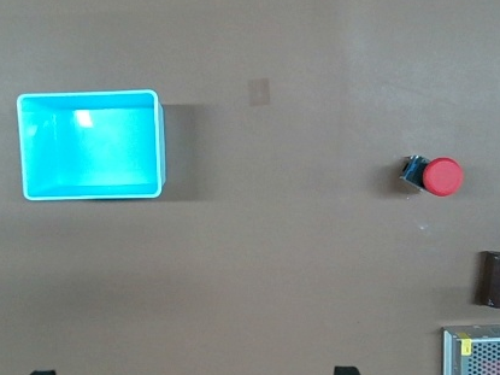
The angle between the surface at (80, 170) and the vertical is 85 deg.
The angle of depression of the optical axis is 85 deg.
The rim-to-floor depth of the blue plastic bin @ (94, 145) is 0.069 metres.
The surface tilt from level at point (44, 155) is 81 deg.
